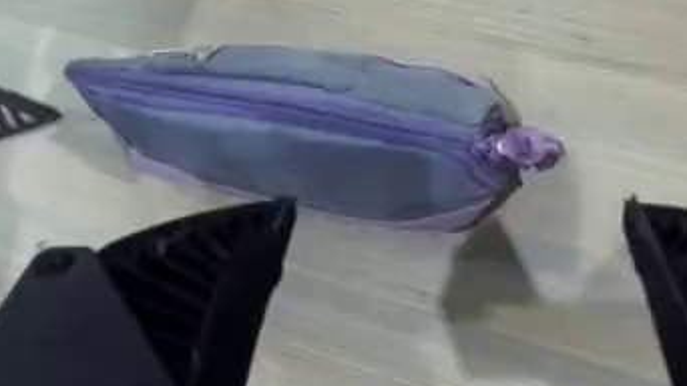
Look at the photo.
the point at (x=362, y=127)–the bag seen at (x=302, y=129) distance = 2.8cm
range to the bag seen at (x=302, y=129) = 33.5cm
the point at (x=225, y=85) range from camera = 34.3cm
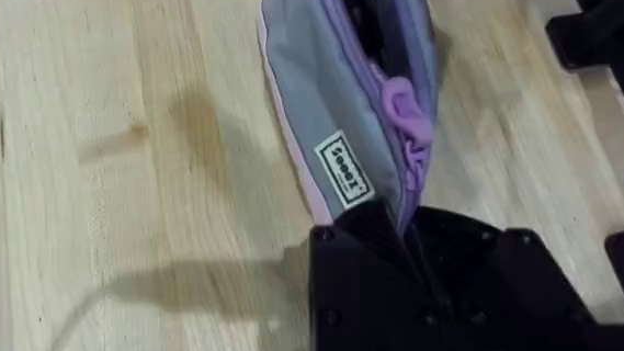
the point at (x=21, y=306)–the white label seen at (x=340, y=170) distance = 20.4cm
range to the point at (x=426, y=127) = 18.2cm
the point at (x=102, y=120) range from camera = 27.0cm
